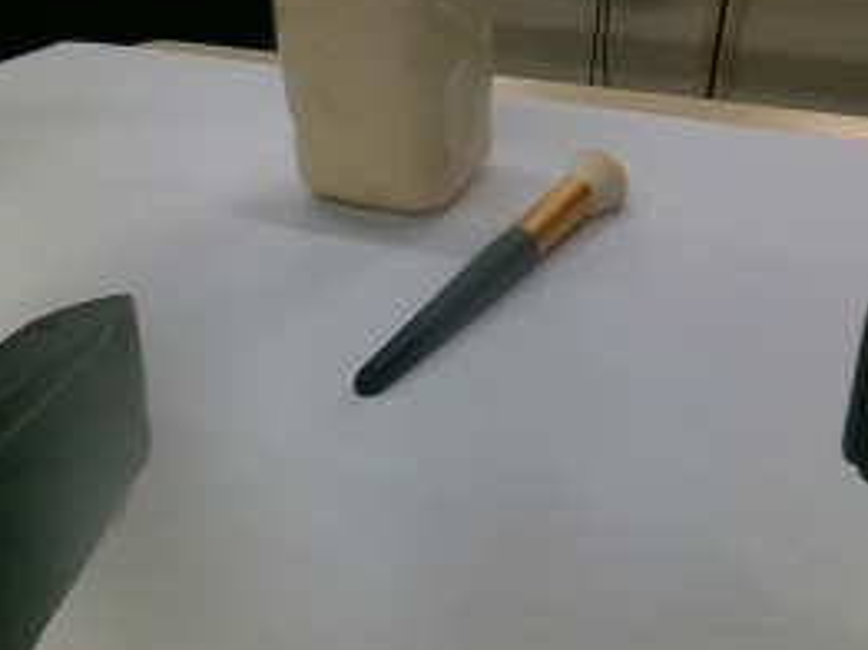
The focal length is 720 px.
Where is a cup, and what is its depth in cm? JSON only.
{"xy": [385, 11], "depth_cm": 28.5}
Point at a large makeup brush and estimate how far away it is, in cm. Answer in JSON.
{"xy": [588, 194], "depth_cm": 31.7}
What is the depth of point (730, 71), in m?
1.453
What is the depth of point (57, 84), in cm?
54.5
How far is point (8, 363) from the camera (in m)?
0.071
